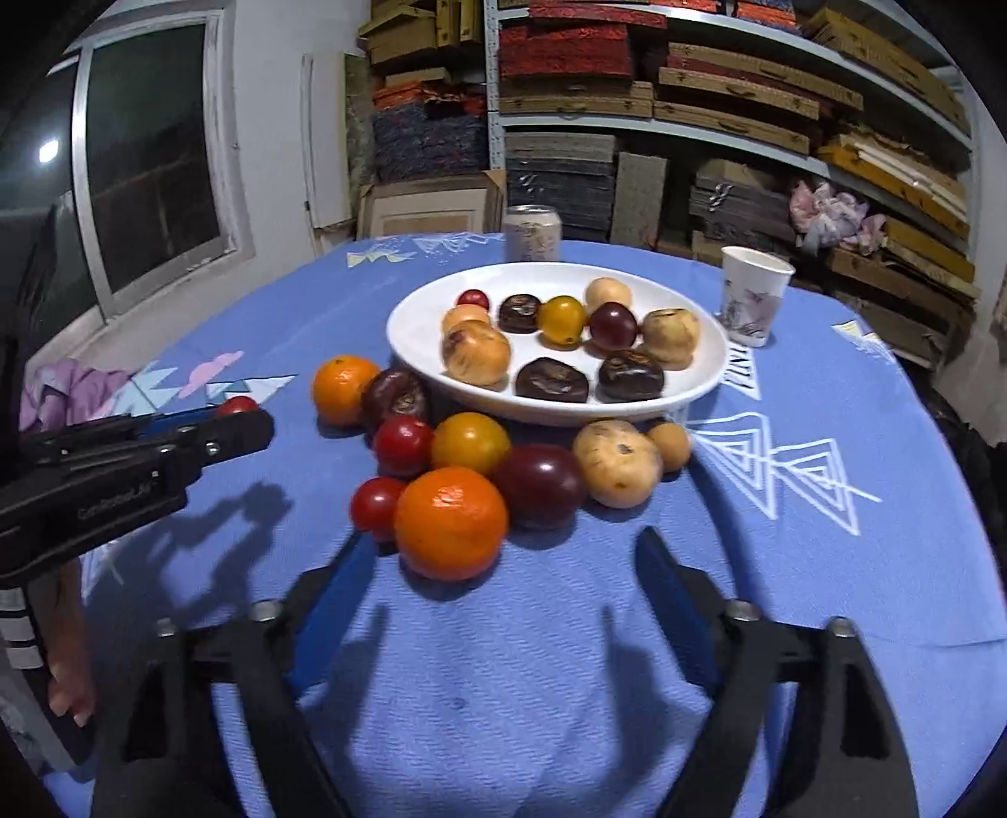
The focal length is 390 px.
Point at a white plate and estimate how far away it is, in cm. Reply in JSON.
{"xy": [414, 322], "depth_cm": 29.4}
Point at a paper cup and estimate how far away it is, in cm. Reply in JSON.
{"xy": [756, 279], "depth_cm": 27.0}
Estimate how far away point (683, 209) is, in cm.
112.6
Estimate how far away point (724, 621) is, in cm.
6.8
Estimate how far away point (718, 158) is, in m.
0.920
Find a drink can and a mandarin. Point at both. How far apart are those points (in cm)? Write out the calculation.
Drink can: pixel (533, 228), depth ≈ 37.8 cm
Mandarin: pixel (449, 515), depth ≈ 13.6 cm
Gap across the image ≈ 25.3 cm
Depth gap = 37.8 - 13.6 = 24.2 cm
Straight-line distance = √(gap across the image² + depth gap²) = √(25.3² + 24.2²) = 35.0 cm
